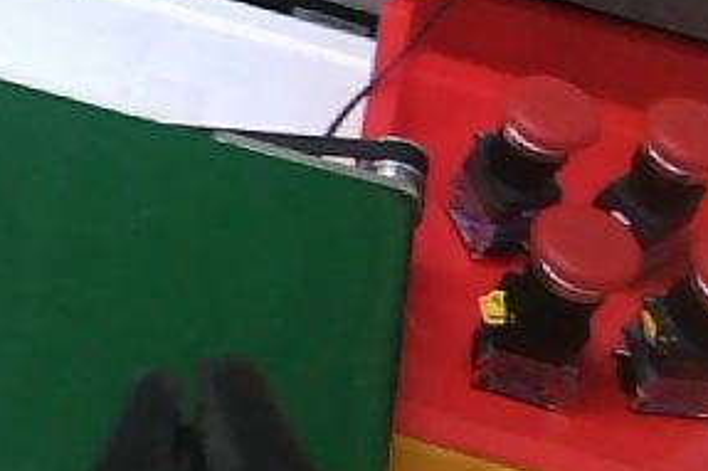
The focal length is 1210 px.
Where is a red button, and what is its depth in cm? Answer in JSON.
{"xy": [580, 245], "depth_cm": 41.8}
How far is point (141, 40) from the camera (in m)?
0.57
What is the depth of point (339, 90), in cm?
56.6
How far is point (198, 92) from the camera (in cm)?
54.8
